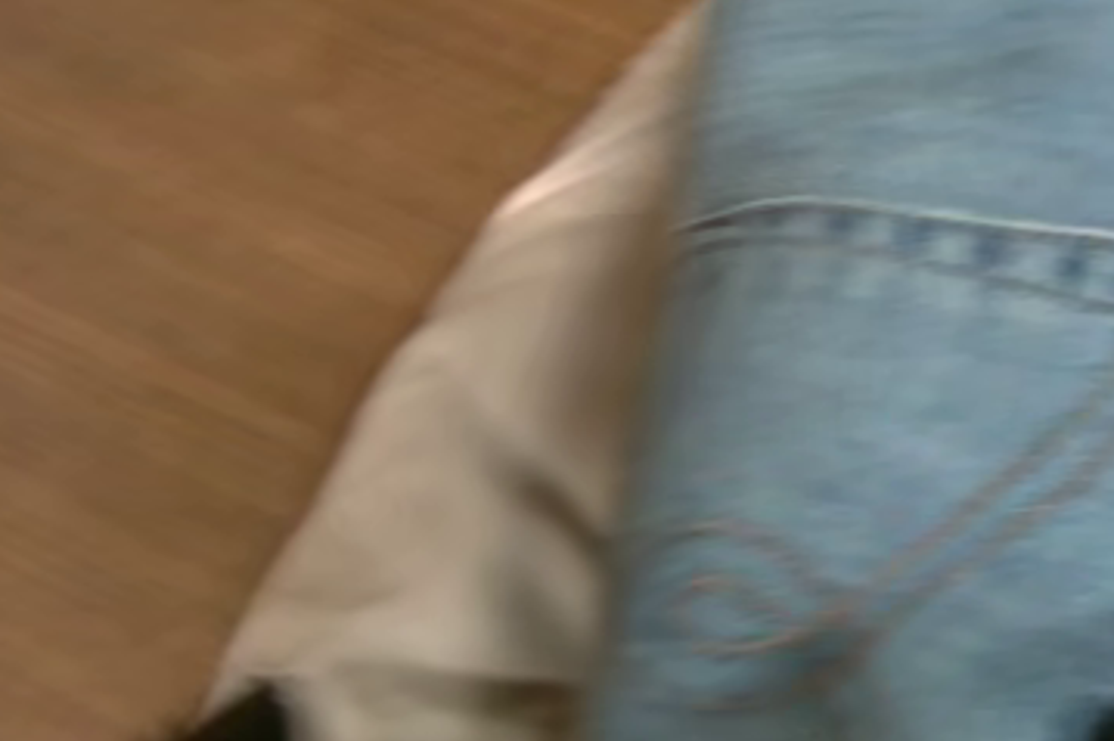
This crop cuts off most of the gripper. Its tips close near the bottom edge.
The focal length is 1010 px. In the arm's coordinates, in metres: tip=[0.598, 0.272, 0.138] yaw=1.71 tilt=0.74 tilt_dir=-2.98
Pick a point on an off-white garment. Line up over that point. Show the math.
Off-white garment: at (476, 531)
Going straight down, the gripper lands at: (696, 710)
Error right in the image ~ -0.042 m
Error up in the image ~ 0.031 m
Image right, in the arm's axes = (cos(yaw), sin(yaw)) = (cos(1.71), sin(1.71)) = (-0.139, 0.990)
Image up, in the arm's axes = (-sin(yaw), cos(yaw)) = (-0.990, -0.139)
Move = error right * image right + error up * image up = -0.042 * (-0.139, 0.990) + 0.031 * (-0.990, -0.139) = (-0.025, -0.046) m
Target = tip + move = (0.598, 0.272) + (-0.025, -0.046) = (0.573, 0.226) m
Distance to move = sqrt((-0.025)**2 + (-0.046)**2) = 0.052 m
Lined up before the move (within 0.02 m)? 0.052 >= 0.02, so no
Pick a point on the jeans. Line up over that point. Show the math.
Jeans: at (1100, 438)
Going straight down, the gripper lands at: (696, 710)
Error right in the image ~ 0.063 m
Error up in the image ~ 0.042 m
Image right, in the arm's axes = (cos(yaw), sin(yaw)) = (cos(1.71), sin(1.71)) = (-0.139, 0.990)
Image up, in the arm's axes = (-sin(yaw), cos(yaw)) = (-0.990, -0.139)
Move = error right * image right + error up * image up = 0.063 * (-0.139, 0.990) + 0.042 * (-0.990, -0.139) = (-0.050, 0.057) m
Target = tip + move = (0.598, 0.272) + (-0.050, 0.057) = (0.548, 0.329) m
Distance to move = sqrt((-0.050)**2 + 0.057**2) = 0.076 m
Lined up before the move (within 0.02 m)? 0.076 >= 0.02, so no
